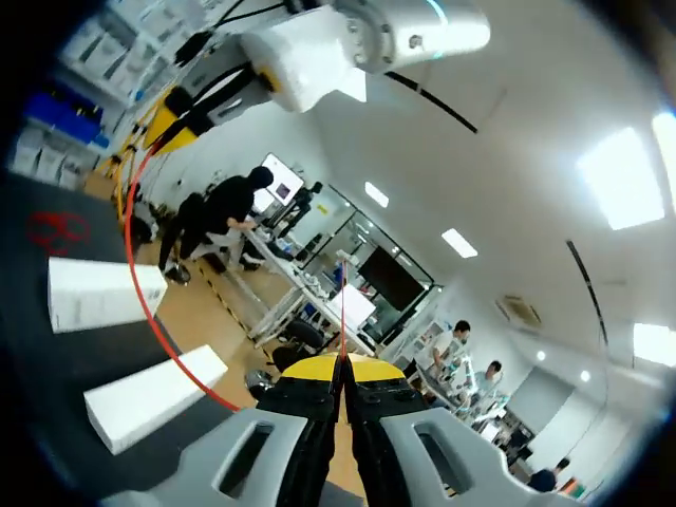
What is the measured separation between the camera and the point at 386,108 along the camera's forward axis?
2.03m

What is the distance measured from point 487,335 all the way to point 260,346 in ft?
15.60

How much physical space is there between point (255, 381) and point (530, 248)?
2.97 m

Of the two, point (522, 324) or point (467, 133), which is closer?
point (467, 133)

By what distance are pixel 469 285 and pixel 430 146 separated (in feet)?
11.34

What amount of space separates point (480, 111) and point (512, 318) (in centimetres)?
397.3

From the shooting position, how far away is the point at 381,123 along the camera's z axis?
2.34 m

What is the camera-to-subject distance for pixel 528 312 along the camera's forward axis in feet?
8.80

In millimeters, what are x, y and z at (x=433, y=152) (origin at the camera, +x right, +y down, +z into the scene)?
(985, -1156, 2103)

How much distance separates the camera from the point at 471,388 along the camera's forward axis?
1834mm

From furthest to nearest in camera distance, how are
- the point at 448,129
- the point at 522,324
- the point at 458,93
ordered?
the point at 522,324, the point at 448,129, the point at 458,93

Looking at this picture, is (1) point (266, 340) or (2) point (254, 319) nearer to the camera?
(1) point (266, 340)

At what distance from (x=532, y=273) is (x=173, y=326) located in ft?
12.08

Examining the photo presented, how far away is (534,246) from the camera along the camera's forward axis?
5.713ft

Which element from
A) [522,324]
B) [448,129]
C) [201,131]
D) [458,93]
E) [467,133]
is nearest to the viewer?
[201,131]

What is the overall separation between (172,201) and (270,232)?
1643 mm

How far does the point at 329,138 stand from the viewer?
4.05 metres

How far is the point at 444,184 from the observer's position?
8.046 ft

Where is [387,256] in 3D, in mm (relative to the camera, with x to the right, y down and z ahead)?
(419, -21, 2117)

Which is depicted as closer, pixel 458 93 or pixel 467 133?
pixel 458 93

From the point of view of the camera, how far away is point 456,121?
4.803 feet

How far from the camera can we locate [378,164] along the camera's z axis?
3450 mm

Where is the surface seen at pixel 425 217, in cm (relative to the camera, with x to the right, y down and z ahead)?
(143.0, -72.3, 368.4)
